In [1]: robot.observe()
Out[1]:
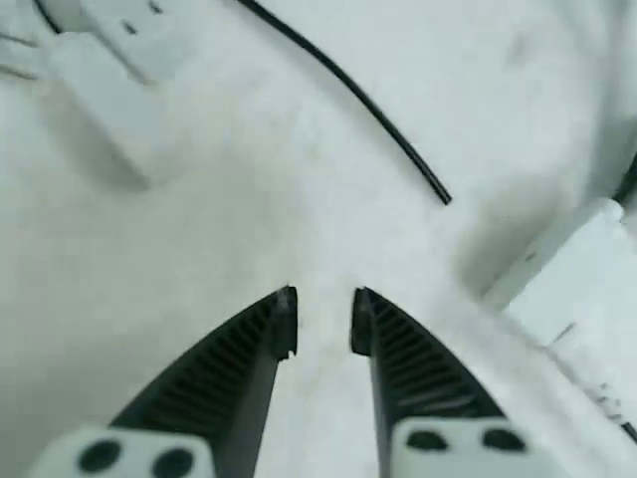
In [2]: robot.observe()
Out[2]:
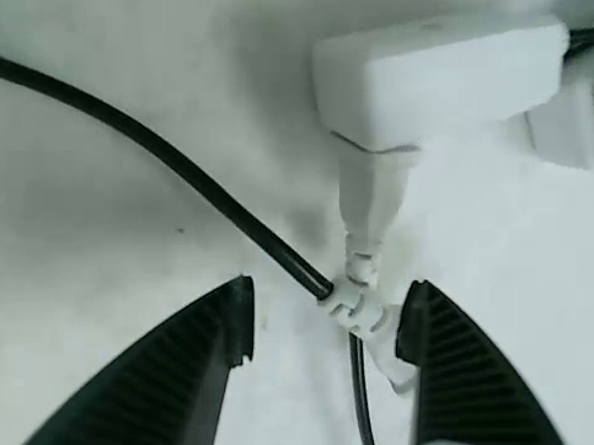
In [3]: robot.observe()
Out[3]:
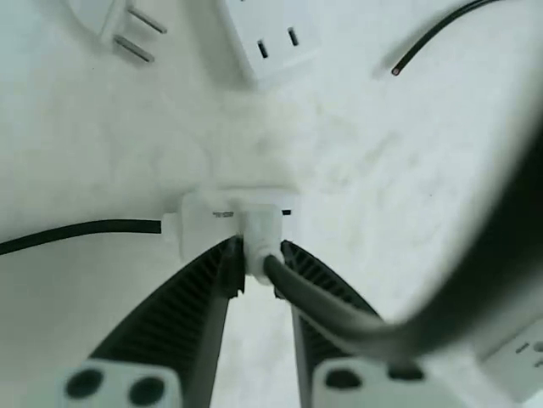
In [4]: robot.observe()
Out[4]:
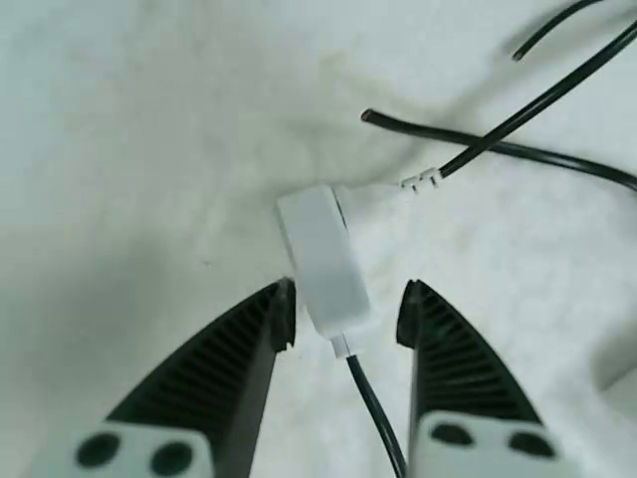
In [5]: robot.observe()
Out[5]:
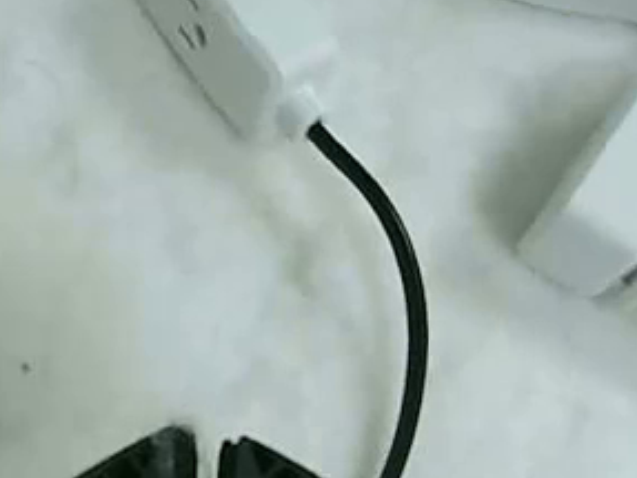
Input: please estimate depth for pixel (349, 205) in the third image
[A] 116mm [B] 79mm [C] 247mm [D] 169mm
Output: [D]
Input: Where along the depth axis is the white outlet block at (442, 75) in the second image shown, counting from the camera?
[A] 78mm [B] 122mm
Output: [B]
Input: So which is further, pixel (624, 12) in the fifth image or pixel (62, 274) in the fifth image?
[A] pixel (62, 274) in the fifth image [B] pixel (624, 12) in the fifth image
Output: [B]
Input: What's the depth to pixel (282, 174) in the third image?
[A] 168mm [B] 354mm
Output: [A]
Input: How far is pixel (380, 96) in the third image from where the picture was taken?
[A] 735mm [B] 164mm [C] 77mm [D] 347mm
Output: [B]
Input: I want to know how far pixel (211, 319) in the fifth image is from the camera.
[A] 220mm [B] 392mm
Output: [A]
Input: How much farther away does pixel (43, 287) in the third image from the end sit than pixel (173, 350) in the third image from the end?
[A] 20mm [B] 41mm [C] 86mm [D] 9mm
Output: [C]
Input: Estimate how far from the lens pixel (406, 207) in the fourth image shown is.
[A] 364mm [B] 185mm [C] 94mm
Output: [B]
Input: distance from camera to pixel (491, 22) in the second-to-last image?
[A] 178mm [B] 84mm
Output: [A]
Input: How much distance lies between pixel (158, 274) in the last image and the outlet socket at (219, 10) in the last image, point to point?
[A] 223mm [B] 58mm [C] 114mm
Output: [B]
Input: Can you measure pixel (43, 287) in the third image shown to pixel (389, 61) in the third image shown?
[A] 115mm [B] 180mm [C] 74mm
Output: [B]
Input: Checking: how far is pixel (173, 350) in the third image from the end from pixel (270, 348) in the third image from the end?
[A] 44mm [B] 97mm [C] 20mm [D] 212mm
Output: [B]
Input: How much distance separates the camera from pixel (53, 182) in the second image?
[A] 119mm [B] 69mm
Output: [A]
